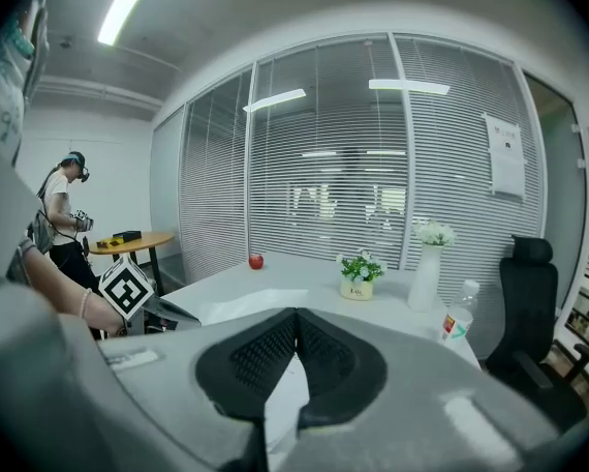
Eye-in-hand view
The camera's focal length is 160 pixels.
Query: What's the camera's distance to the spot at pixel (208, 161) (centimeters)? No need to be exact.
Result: 137
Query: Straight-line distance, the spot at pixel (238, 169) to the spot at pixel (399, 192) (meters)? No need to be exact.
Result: 1.21
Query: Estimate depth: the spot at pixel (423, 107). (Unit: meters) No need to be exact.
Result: 0.60
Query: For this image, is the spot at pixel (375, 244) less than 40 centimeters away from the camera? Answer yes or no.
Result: no
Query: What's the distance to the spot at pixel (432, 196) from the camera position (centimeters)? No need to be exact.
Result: 69
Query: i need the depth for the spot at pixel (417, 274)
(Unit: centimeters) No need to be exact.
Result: 46
